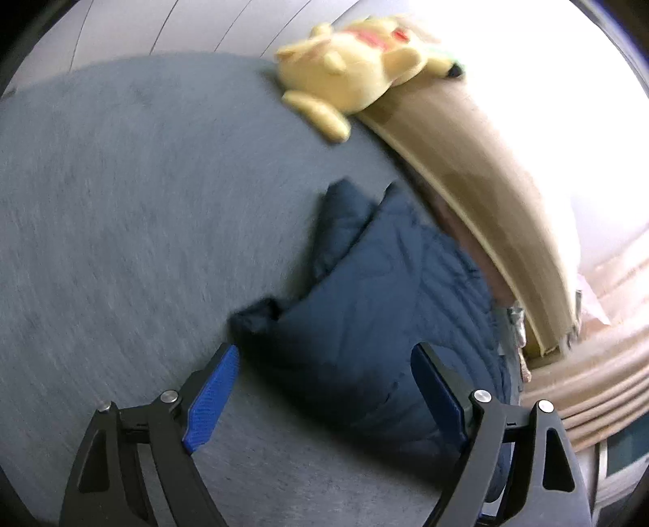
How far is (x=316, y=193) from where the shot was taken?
242mm

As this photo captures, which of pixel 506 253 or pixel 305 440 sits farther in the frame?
pixel 506 253

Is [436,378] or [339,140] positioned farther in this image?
[339,140]

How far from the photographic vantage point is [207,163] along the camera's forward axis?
168 mm

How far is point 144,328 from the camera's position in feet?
0.336

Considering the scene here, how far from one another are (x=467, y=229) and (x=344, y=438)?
1.879 ft

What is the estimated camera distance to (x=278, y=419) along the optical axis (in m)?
0.126

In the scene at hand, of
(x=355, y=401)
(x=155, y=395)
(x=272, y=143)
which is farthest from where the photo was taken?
(x=272, y=143)

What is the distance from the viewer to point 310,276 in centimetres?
19.3

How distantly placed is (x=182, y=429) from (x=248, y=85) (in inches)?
14.70

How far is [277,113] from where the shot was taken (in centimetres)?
26.4

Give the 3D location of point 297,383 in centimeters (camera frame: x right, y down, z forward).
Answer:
(-1.4, 5.6, 12.5)

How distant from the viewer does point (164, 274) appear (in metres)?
0.121

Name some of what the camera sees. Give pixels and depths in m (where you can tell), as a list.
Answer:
- yellow plush toy (357, 69): 0.267 m
- navy quilted jacket (377, 308)

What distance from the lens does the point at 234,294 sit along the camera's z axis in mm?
148

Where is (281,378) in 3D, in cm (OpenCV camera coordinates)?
(-2.3, 5.5, 12.9)

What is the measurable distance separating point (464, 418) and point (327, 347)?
0.251 ft

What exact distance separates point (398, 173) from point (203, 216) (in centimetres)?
44.7
